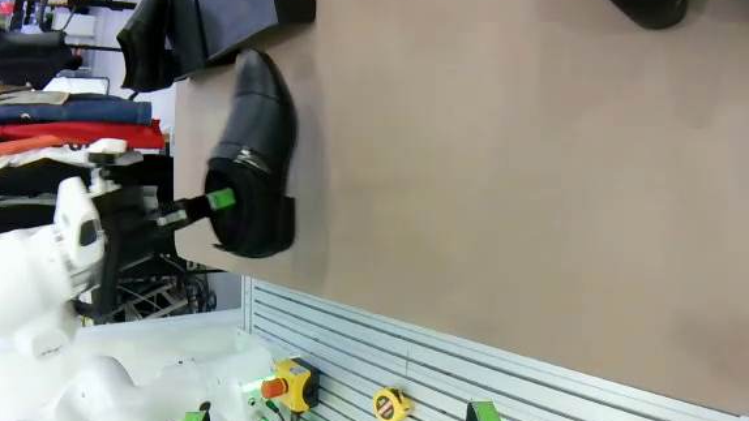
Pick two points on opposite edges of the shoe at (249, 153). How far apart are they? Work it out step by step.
Physical span ≈ 10.1 cm
Endpoints: (212, 153), (291, 154)
Apparent span = √((291 − 212)² + (154 − 153)²) = 79 px
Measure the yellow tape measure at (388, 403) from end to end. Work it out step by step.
Physical span ≈ 5.9 cm
Endpoints: (378, 391), (401, 420)
Apparent span = √((401 − 378)² + (420 − 391)²) = 37 px
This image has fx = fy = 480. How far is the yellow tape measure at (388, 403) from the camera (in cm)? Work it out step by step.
Depth = focal length × physical span / apparent span = 480 × 5.9 / 37 = 76.5 cm
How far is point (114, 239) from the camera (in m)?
0.477
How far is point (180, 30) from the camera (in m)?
0.754
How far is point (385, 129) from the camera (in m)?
0.514
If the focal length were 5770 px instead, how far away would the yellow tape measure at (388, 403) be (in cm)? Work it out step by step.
Depth = focal length × physical span / apparent span = 5770 × 5.9 / 37 = 920.1 cm
